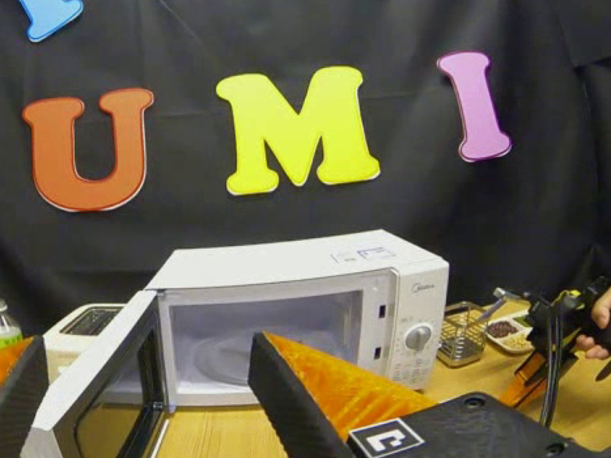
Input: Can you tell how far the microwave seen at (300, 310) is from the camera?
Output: 62.9 centimetres
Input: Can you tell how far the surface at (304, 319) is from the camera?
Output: 63.3 centimetres
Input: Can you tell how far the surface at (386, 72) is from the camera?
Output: 89.7 centimetres
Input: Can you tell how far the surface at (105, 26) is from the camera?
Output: 77.0 centimetres
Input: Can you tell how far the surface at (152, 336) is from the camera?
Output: 46.8 centimetres
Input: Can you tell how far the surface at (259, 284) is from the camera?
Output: 51.3 centimetres
